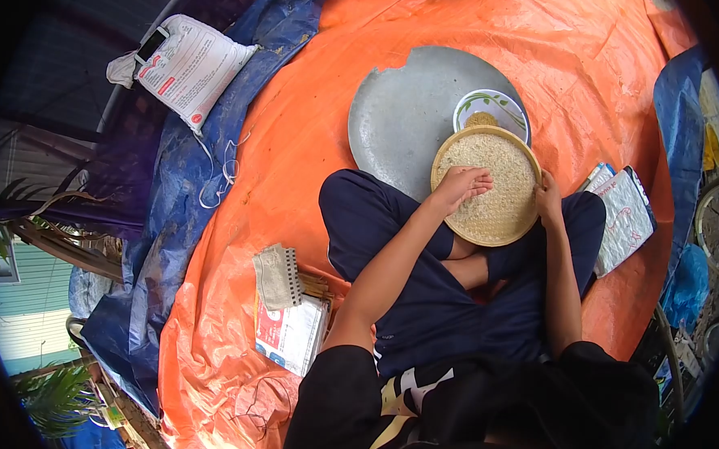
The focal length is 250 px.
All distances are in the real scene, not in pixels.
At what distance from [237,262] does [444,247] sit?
642mm

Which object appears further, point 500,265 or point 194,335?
point 194,335

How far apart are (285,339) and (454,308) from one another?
1.612ft

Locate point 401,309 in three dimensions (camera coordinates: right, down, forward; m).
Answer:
(0.076, 0.155, 0.430)

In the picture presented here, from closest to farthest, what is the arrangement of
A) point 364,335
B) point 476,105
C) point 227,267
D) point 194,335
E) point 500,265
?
point 364,335, point 500,265, point 476,105, point 227,267, point 194,335

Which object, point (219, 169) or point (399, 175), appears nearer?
point (399, 175)

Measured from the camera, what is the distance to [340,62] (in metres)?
0.694

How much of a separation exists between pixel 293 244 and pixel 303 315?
0.206 m

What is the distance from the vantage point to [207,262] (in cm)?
83.0

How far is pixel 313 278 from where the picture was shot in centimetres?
69.5

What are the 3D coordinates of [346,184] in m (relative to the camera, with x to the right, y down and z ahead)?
(-0.024, -0.075, 0.465)

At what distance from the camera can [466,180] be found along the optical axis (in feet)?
1.363

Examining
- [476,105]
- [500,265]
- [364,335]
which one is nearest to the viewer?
[364,335]

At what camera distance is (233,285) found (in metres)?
0.765

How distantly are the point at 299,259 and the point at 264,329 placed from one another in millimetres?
260

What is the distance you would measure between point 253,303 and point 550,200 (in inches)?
33.81

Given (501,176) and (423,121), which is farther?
(423,121)

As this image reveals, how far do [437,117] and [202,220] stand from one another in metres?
0.854

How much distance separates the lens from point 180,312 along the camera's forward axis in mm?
781

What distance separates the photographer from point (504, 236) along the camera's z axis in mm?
489

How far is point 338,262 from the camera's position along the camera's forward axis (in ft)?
1.567

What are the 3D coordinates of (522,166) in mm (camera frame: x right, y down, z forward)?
(376, -132, 476)

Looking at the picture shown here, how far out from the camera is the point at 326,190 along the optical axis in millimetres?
489
